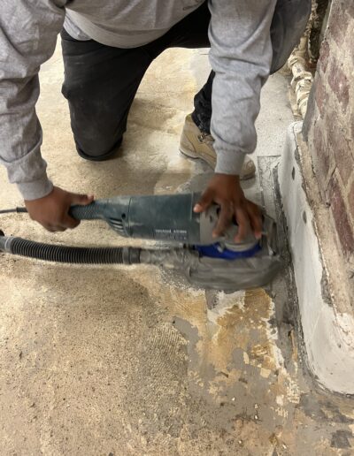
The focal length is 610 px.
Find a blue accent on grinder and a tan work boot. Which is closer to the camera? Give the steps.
Blue accent on grinder: at (226, 252), depth ≈ 138.0 cm
Tan work boot: at (206, 148), depth ≈ 182.1 cm
Depths: 138.0 < 182.1
Closer to the camera: blue accent on grinder
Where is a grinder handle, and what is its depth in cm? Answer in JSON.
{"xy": [88, 211], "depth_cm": 140.7}
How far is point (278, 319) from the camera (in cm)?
147.8
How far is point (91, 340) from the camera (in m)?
1.452
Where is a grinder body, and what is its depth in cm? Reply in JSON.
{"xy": [157, 217], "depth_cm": 135.4}
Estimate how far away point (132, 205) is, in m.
1.378
